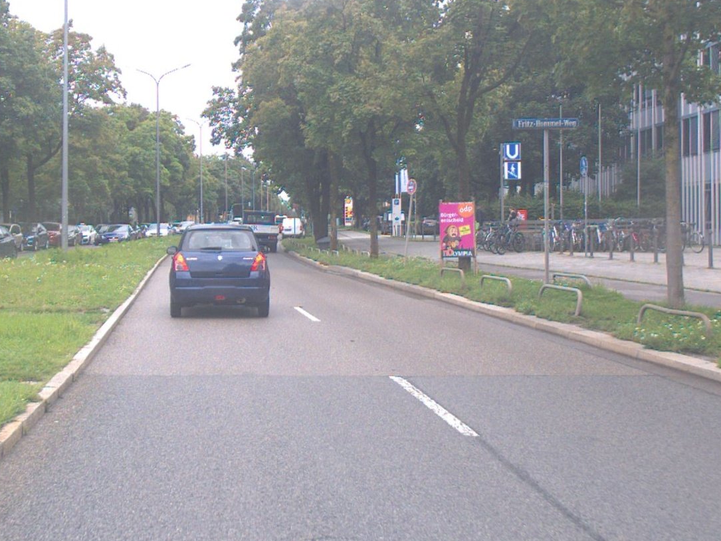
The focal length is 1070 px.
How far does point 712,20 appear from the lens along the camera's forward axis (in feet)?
45.3

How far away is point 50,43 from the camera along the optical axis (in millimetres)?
69972

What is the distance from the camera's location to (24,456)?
22.8 feet

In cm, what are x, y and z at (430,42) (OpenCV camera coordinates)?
(155, -481, 2380)

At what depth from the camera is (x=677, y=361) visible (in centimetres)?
1221

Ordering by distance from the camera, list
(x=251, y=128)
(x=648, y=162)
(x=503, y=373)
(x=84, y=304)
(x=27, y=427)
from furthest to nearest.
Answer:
(x=648, y=162) > (x=251, y=128) > (x=84, y=304) > (x=503, y=373) > (x=27, y=427)

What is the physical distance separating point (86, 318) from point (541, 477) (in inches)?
406

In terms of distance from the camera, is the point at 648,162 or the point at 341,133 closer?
the point at 341,133

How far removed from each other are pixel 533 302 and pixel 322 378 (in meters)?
7.95

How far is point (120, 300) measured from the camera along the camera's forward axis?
787 inches

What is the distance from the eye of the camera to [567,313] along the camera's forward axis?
1668cm

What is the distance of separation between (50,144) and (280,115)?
33623 millimetres

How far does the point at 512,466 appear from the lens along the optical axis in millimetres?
7200

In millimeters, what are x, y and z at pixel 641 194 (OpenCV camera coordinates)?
(15491, -4050, 60908)

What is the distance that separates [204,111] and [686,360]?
170 ft

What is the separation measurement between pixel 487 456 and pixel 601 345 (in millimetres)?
7212

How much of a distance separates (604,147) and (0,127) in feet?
111

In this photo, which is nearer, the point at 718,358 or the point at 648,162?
the point at 718,358

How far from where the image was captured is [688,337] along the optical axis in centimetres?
1278

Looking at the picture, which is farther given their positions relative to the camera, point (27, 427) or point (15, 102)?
point (15, 102)

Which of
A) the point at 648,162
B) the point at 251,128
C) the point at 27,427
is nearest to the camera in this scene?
the point at 27,427

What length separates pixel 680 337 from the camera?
1281 centimetres

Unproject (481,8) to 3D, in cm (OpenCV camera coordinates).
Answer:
(259, -537, 2324)
